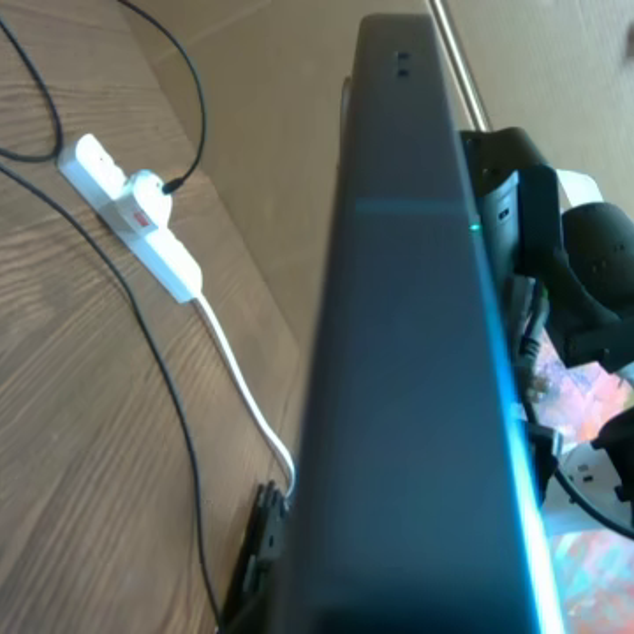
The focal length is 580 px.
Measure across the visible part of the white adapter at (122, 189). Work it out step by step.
Actual size ≈ 20.3 cm
Opposite edges: (78, 139), (201, 277)
Size in the image = √((201 - 78)² + (277 - 139)²) = 185 px
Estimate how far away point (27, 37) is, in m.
0.581
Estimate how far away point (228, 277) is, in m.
0.845
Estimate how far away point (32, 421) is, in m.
0.391
